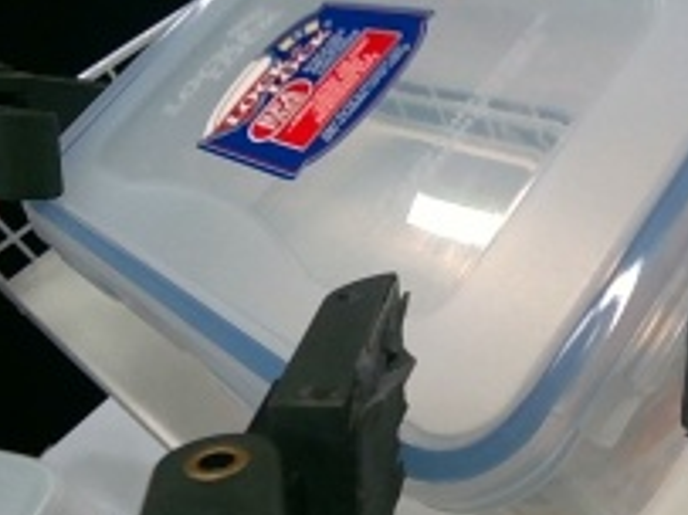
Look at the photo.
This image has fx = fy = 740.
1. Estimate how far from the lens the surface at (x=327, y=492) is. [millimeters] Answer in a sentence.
From the viewpoint of this photo, the surface at (x=327, y=492) is 73 mm away.
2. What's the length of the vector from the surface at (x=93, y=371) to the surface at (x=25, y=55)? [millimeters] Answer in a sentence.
The segment joining the surface at (x=93, y=371) and the surface at (x=25, y=55) has a length of 997 mm.
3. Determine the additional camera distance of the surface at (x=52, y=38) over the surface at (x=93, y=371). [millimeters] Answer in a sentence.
The depth of the surface at (x=52, y=38) exceeds that of the surface at (x=93, y=371) by 891 mm.
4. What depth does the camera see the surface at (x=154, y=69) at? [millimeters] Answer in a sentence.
The distance from the camera to the surface at (x=154, y=69) is 262 mm.
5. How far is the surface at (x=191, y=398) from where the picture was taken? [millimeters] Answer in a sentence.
Seen from the camera, the surface at (x=191, y=398) lies at a depth of 235 mm.
